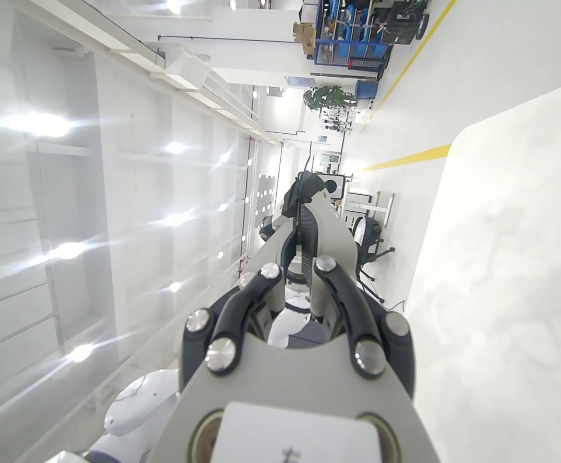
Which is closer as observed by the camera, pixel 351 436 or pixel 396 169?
pixel 351 436

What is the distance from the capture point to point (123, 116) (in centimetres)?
415.2

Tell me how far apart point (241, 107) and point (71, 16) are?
421.9 centimetres

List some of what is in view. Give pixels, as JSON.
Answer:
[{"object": "zip tie", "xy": [311, 151]}]

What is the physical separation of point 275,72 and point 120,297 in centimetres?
653.5

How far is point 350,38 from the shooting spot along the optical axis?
164.60 inches

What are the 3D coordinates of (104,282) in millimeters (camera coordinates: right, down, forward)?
(-4066, 1385, 4119)

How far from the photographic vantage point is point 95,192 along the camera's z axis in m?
3.878

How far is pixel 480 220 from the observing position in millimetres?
321

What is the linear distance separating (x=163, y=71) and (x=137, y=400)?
6105 millimetres

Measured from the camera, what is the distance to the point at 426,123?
2118 millimetres

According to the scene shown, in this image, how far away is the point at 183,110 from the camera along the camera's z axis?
5.249 meters

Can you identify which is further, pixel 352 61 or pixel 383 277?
pixel 352 61

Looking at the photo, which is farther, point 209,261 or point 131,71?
point 209,261

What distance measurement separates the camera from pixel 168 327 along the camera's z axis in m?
5.411

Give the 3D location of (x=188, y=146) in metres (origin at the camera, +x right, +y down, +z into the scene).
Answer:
(-3.061, -1.969, 5.439)

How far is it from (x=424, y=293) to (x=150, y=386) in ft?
2.090

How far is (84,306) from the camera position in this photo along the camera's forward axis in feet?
13.151
